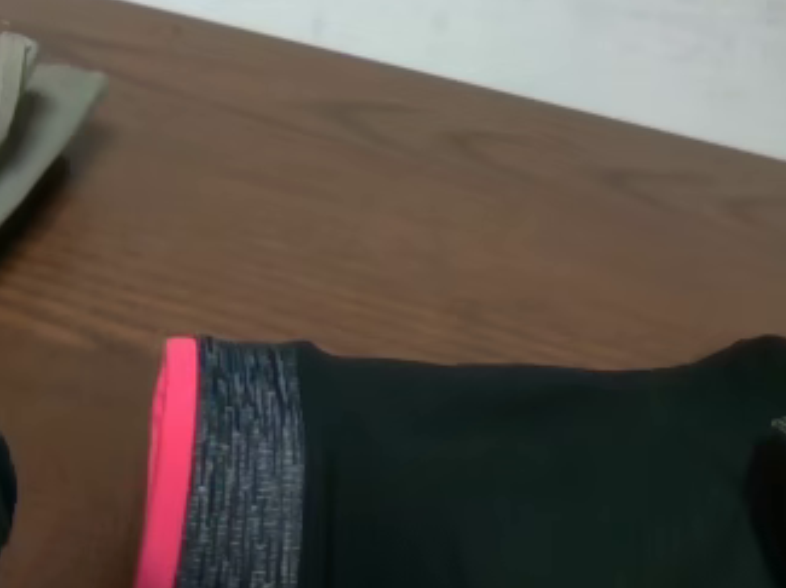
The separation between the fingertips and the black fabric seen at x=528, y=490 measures 0.203 m.
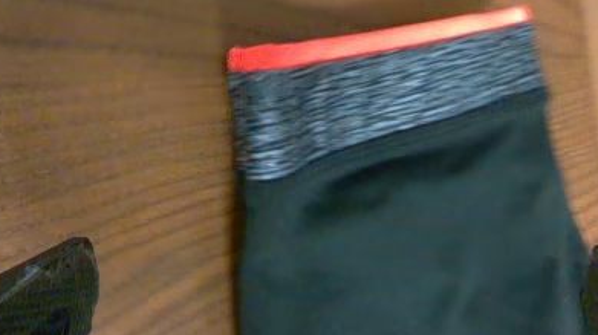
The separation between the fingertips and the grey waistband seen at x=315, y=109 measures 0.103 m.
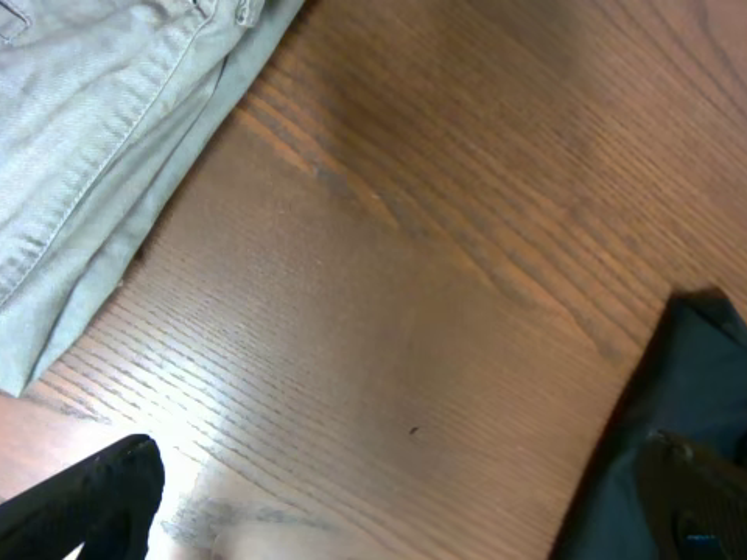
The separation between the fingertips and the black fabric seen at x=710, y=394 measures 0.358 m.
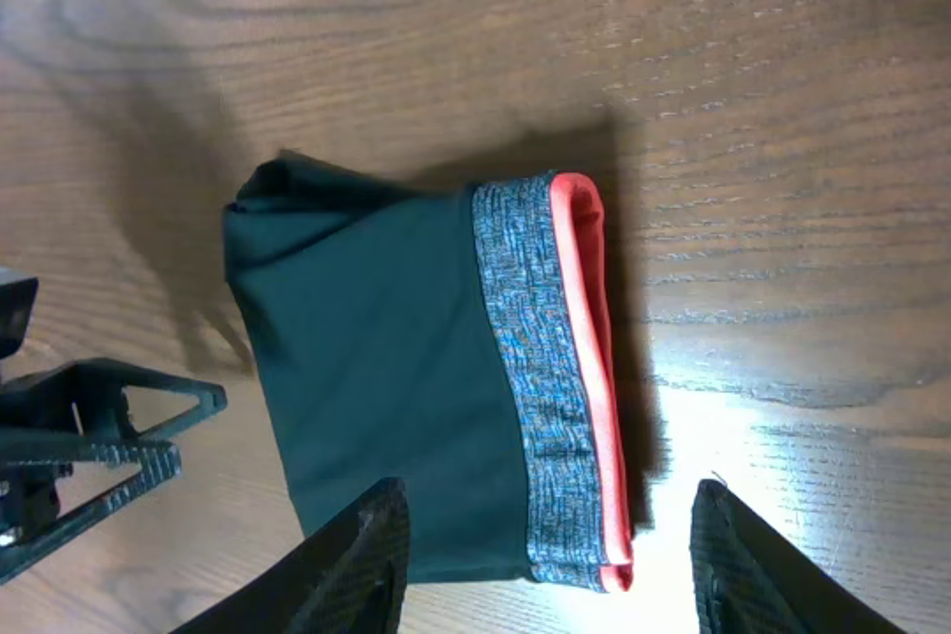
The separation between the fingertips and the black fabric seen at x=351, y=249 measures 0.212 m.
